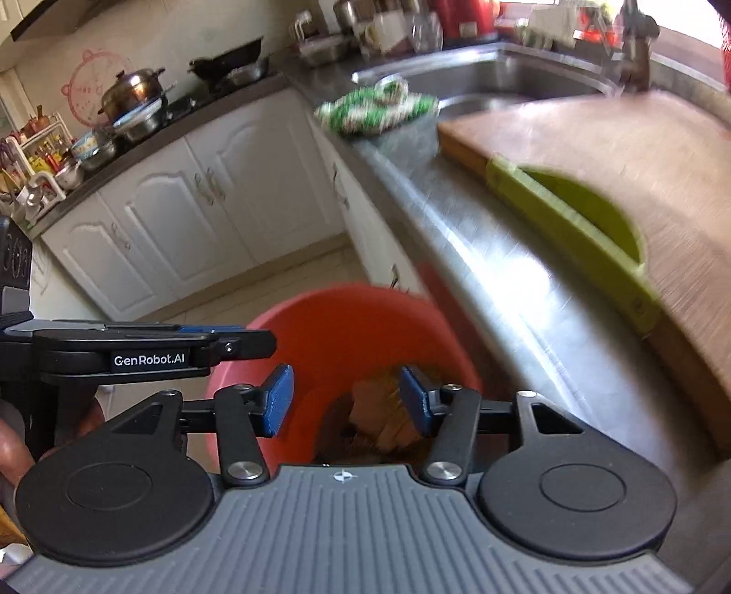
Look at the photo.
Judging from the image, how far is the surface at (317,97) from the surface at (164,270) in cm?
100.2

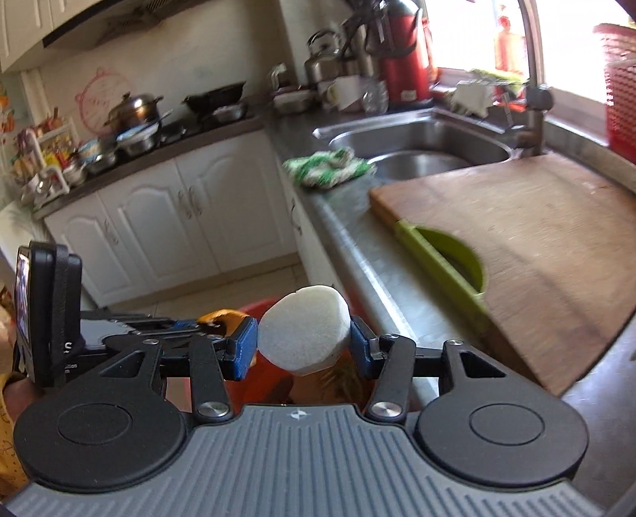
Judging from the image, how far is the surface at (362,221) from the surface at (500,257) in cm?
14.8

